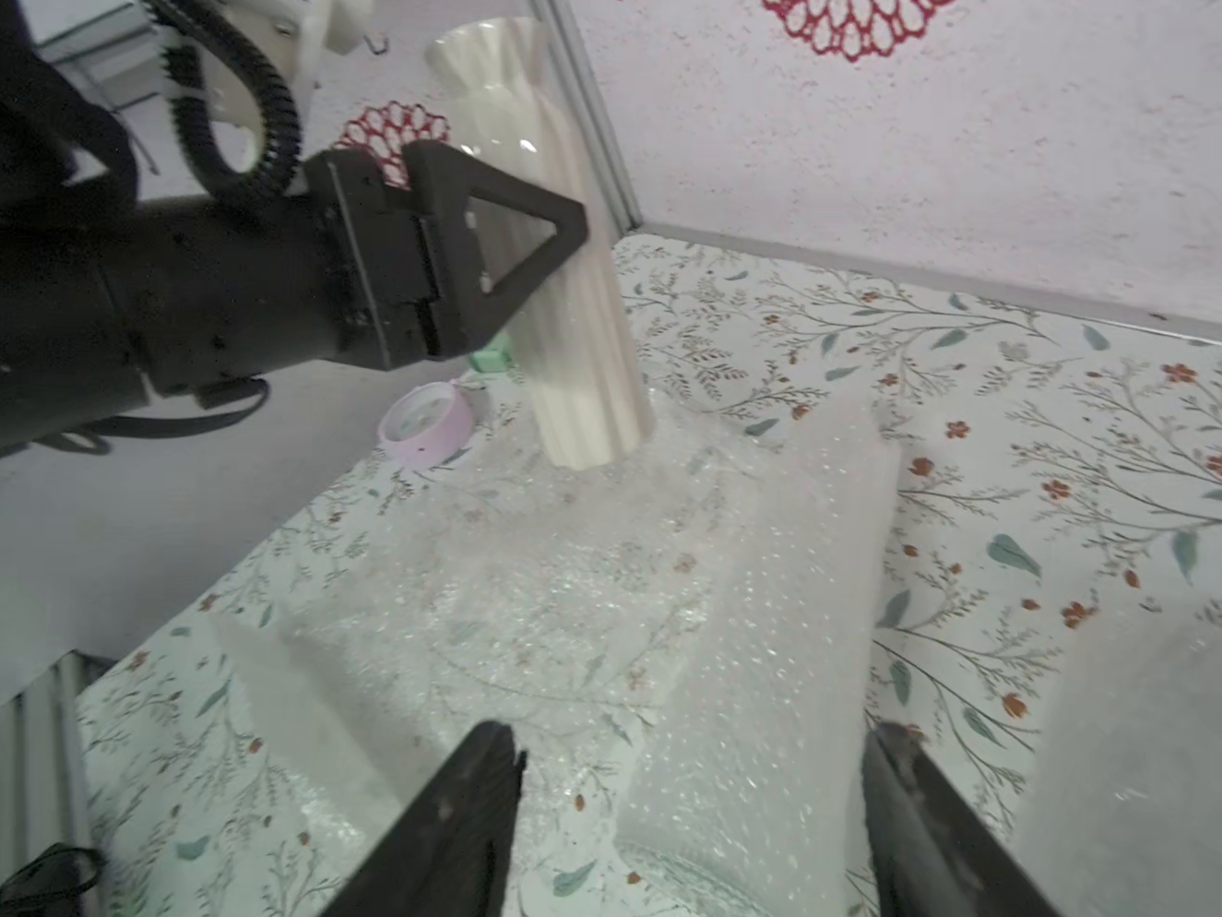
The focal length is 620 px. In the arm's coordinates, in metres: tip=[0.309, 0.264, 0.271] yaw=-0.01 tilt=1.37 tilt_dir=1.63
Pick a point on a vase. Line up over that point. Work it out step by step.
Vase: pixel (576, 346)
Spot straight below the gripper: below the image
Gap right in the image ≈ -0.066 m
Gap up in the image ≈ 0.189 m
Image right, in the arm's axes = (cos(yaw), sin(yaw)) = (cos(-0.01), sin(-0.01)) = (1.000, -0.010)
Image up, in the arm's axes = (-sin(yaw), cos(yaw)) = (0.010, 1.000)
Move = gap right * image right + gap up * image up = -0.066 * (1.000, -0.010) + 0.189 * (0.010, 1.000) = (-0.064, 0.190) m
Target = tip + move = (0.309, 0.264) + (-0.064, 0.190) = (0.245, 0.454) m
Distance to move = sqrt((-0.064)^2 + 0.190^2) = 0.200 m
Lined up already (within 0.02 m)? 0.200 >= 0.02, so no
